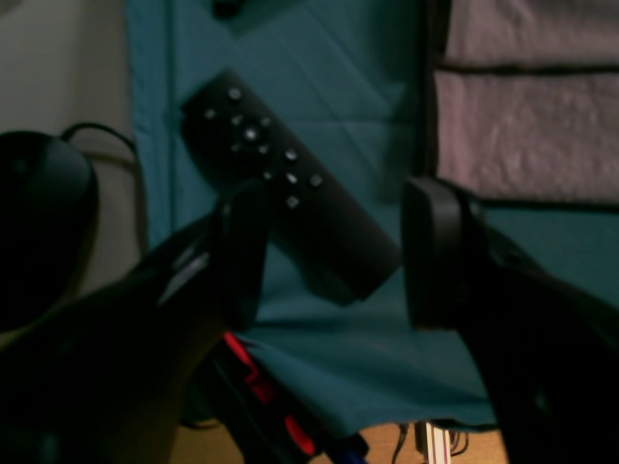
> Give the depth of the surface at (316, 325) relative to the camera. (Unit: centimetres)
It's 21.2cm away.
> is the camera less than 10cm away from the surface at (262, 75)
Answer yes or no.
No.
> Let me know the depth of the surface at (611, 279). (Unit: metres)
It's 0.210m away.
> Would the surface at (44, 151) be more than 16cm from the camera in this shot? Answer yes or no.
Yes.
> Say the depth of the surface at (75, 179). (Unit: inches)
That's 8.6in.
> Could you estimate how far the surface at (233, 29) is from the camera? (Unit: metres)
Close to 0.221m.
